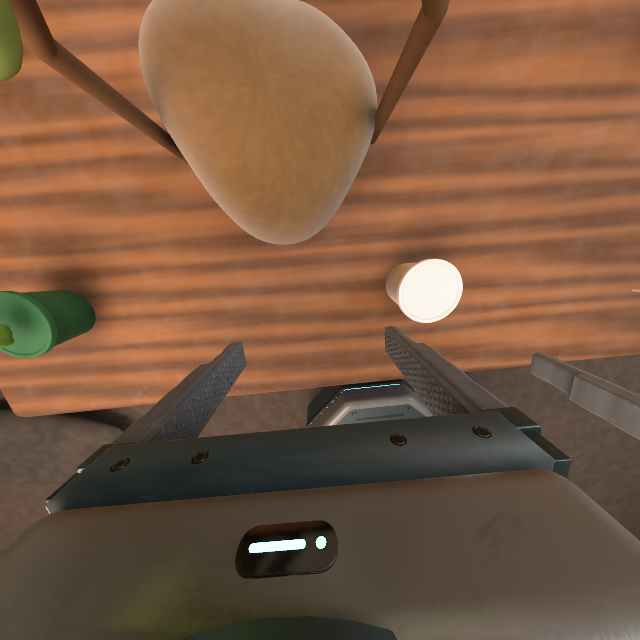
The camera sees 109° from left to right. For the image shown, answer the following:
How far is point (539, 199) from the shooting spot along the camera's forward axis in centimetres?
38.4

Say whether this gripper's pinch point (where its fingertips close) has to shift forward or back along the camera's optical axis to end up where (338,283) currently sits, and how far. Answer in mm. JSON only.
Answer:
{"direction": "forward", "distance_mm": 209}

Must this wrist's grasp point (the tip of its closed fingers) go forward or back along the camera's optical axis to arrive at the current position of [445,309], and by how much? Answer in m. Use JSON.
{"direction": "forward", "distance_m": 0.132}

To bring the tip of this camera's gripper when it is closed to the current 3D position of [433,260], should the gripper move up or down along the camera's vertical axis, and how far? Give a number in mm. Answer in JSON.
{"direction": "up", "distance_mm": 107}

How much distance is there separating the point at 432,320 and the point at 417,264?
0.292ft

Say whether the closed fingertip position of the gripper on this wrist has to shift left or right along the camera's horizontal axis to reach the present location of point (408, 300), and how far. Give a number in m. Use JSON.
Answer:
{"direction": "right", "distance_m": 0.136}

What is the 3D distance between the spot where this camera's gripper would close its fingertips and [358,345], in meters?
0.260

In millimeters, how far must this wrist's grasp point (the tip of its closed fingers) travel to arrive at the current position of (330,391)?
776

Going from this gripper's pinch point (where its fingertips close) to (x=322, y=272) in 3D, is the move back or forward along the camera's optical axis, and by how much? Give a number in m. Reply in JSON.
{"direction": "forward", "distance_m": 0.202}

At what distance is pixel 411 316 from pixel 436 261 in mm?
84

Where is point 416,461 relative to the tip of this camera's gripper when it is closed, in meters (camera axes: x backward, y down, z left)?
(0.149, 0.012, -0.030)

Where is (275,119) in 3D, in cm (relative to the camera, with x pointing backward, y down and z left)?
(-18.7, -16.6, 3.7)

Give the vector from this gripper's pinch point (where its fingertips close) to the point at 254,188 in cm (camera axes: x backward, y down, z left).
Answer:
(-0.4, -14.7, 5.6)

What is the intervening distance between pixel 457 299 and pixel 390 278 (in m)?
0.109

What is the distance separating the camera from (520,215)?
1.281ft

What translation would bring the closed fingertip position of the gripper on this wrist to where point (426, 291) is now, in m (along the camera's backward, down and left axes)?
(-0.123, -0.066, -0.161)

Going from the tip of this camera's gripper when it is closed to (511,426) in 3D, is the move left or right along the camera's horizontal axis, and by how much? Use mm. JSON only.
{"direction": "right", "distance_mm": 61}

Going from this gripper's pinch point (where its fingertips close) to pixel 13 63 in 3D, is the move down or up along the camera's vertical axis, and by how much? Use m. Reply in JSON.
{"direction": "up", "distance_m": 0.117}

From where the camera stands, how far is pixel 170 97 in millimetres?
182

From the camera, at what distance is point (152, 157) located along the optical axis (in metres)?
0.352
